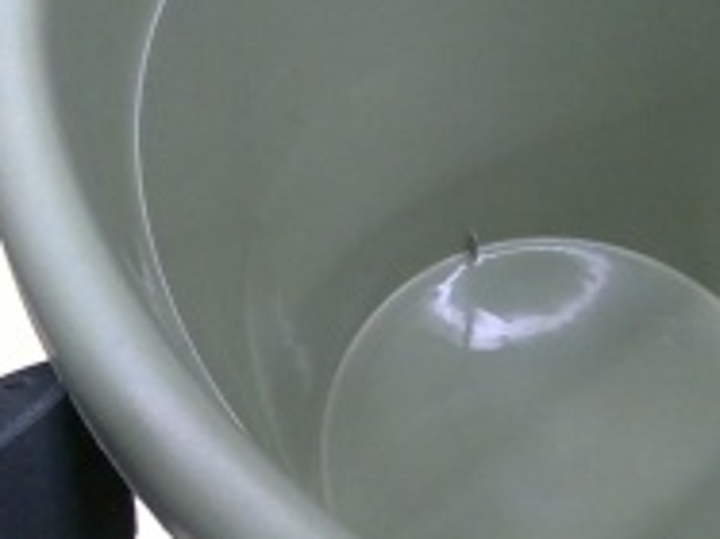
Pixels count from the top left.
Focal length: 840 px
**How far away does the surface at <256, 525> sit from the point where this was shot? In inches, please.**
around 2.5 inches

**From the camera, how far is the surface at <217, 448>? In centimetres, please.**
around 6.8 centimetres

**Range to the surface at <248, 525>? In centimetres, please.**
around 6.4 centimetres

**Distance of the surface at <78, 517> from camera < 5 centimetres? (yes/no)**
no

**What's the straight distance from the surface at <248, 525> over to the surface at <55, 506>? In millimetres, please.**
around 20 millimetres

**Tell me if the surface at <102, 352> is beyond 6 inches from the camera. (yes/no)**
no

